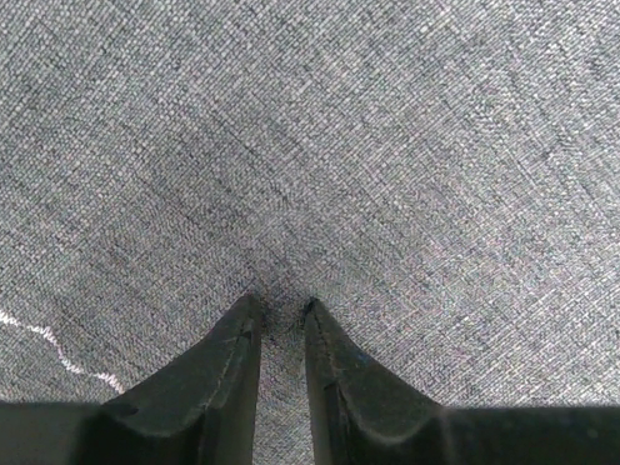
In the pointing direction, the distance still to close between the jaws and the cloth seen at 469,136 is 19 millimetres.
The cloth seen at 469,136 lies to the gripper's right.
